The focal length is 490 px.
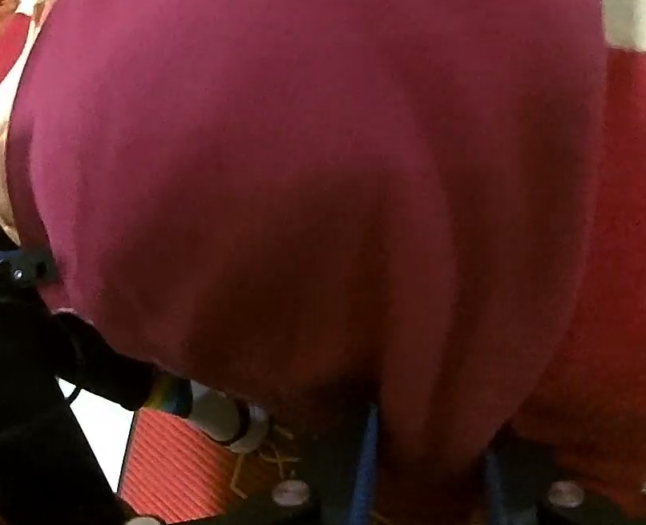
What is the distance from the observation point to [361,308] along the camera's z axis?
0.388 ft

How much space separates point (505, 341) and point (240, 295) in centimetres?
7.5

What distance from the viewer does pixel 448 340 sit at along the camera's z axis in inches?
4.04

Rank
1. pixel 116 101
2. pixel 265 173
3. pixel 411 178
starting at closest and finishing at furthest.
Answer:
pixel 411 178 → pixel 265 173 → pixel 116 101

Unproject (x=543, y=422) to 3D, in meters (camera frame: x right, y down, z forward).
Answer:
(0.052, 0.039, 0.104)

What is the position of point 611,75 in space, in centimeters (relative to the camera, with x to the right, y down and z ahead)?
(6.5, -4.5, 9.4)

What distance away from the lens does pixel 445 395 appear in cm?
10.4

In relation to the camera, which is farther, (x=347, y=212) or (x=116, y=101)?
(x=116, y=101)

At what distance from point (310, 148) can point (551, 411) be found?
0.279 feet

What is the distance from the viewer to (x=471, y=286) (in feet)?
0.323

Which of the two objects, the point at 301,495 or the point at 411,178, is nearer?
the point at 301,495

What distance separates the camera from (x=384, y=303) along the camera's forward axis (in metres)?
0.114

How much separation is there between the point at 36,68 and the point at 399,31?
27.9 centimetres

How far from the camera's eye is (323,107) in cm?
11.4

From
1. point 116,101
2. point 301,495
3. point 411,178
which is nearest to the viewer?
point 301,495

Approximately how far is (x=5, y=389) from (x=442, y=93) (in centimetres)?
36.4

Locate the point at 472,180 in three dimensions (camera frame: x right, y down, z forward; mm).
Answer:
(30, -17, 96)

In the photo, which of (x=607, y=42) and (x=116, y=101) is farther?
(x=116, y=101)

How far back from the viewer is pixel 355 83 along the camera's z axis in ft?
0.360

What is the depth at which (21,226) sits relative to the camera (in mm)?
286

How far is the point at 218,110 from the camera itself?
13.3cm

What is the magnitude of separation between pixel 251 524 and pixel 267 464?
22.90 inches

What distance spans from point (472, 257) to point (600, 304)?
31 mm
